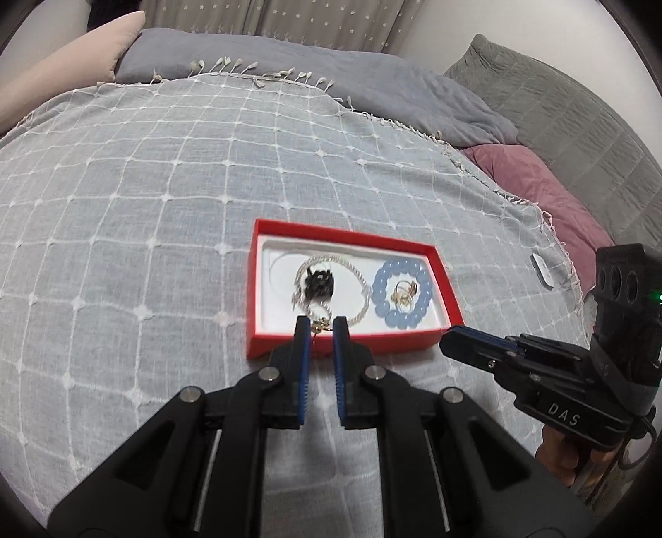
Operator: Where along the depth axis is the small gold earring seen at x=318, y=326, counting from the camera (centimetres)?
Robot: 17.2
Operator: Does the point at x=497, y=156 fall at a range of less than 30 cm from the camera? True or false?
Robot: false
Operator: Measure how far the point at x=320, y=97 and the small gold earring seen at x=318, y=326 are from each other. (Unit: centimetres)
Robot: 56.5
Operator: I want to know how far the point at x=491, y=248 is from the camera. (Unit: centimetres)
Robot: 39.9
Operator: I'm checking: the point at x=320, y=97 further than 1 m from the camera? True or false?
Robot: false
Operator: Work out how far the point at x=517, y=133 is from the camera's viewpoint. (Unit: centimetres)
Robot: 74.0
